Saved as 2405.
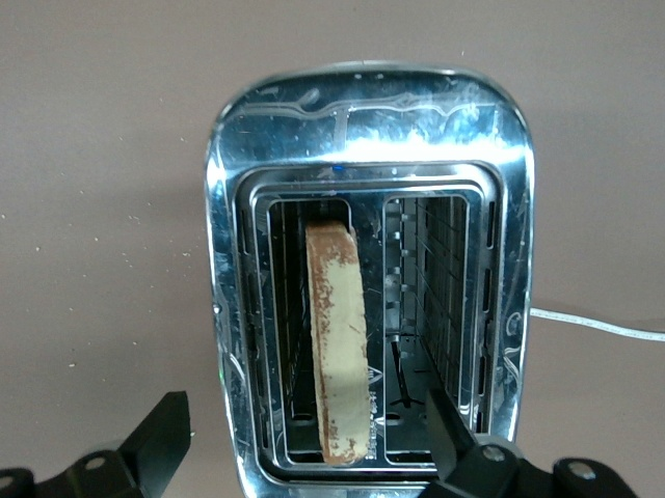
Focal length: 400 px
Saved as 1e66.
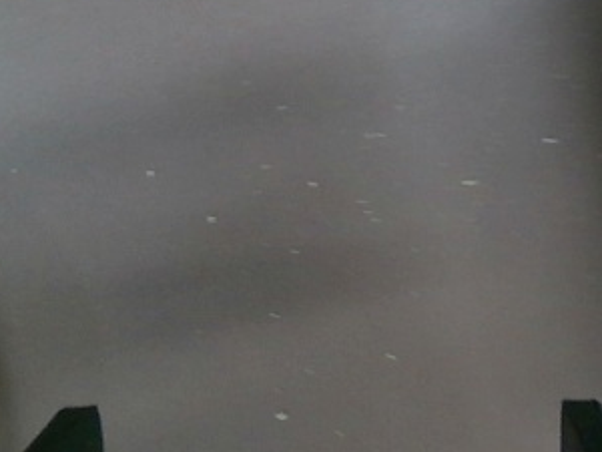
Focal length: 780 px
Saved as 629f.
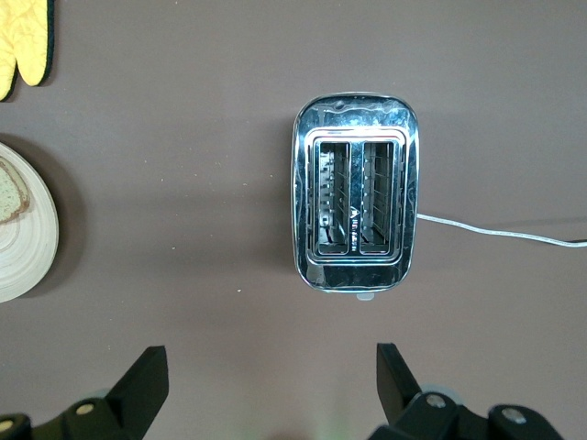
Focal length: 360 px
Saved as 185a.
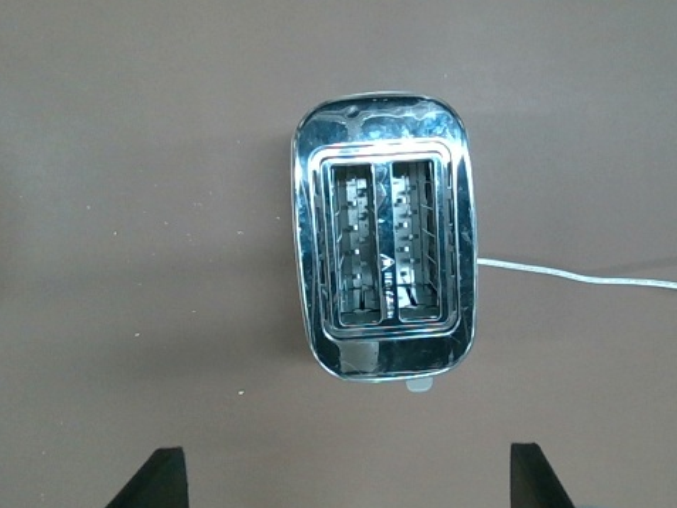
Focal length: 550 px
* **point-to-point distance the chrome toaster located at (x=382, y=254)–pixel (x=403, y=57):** 0.27 metres.
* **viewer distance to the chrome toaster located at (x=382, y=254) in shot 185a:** 0.47 metres.
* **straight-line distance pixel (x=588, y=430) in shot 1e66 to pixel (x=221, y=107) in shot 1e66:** 0.32 metres.
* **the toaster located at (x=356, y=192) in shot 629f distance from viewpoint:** 0.44 metres.
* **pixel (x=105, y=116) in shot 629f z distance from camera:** 0.60 metres.
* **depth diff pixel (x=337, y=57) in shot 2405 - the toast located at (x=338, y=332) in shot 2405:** 0.18 metres.
